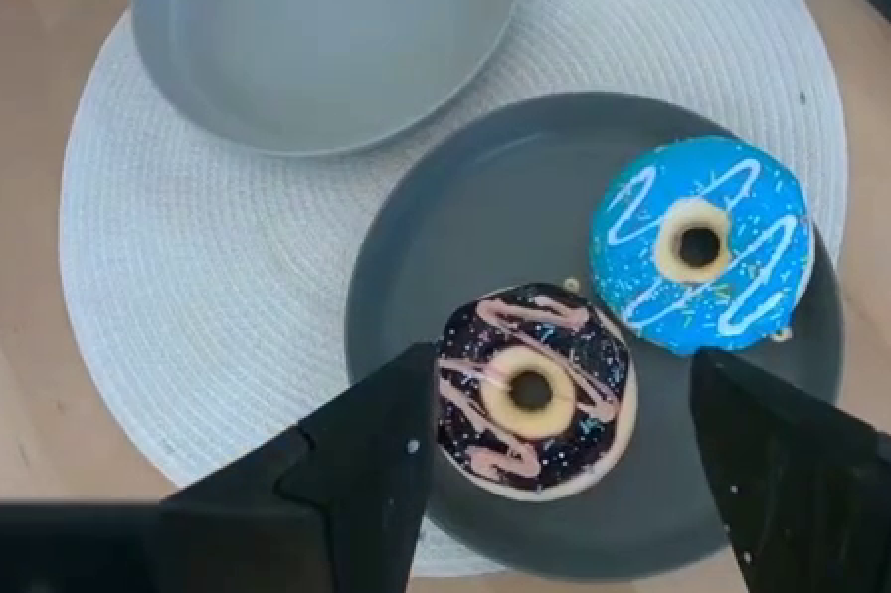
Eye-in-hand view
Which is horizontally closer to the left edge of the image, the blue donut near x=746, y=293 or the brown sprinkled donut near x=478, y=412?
the brown sprinkled donut
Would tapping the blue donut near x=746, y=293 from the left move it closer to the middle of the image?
no
